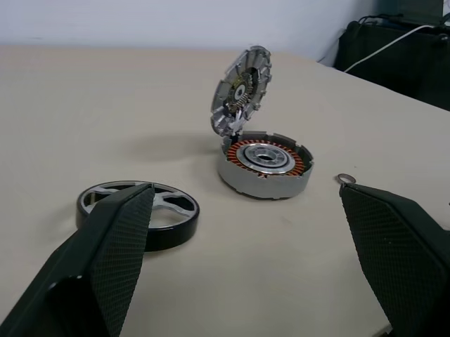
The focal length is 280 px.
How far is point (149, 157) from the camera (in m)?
0.297
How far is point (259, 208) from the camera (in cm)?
24.7
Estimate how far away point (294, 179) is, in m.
0.249
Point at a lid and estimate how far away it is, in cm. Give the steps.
Position in the image: (240, 93)
Opposite edges: (221, 135), (260, 46)
Span in pixels = sqrt((260 - 221)**2 + (135 - 46)**2) = 97 px
Physical span ~ 8.9 cm
Distance = focal length * physical span / span in pixels = 280 * 8.9 / 97 = 25.7 cm
